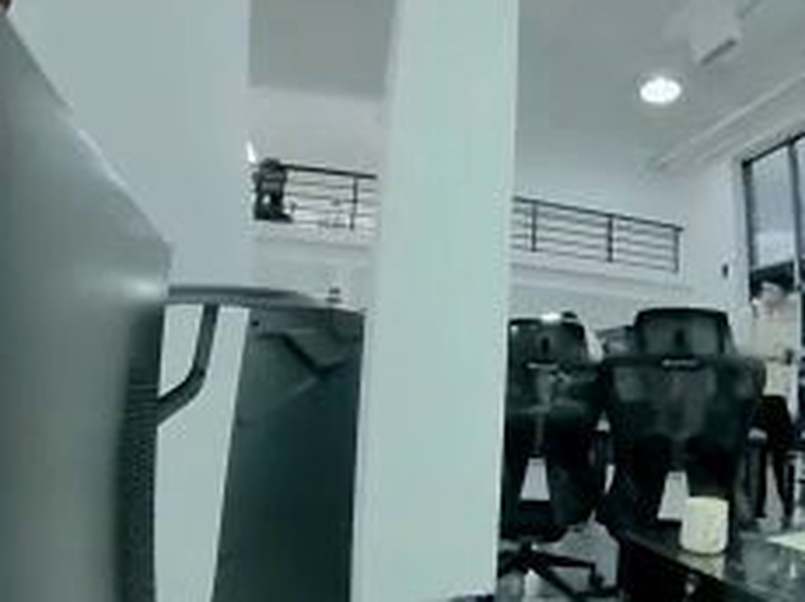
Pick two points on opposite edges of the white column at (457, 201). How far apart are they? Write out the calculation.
Physical span ≈ 20.2 cm
Endpoints: (381, 198), (507, 204)
Span in pixels = √((507 − 381)² + (204 − 198)²) = 126 px
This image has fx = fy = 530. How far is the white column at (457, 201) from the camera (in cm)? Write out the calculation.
Depth = focal length × physical span ÷ span in pixels = 530 × 20.2 ÷ 126 = 85.0 cm
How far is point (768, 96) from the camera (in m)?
5.53
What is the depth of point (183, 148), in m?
2.05
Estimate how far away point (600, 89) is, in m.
6.05
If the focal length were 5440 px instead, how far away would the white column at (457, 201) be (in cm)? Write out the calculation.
Depth = focal length × physical span ÷ span in pixels = 5440 × 20.2 ÷ 126 = 872.1 cm
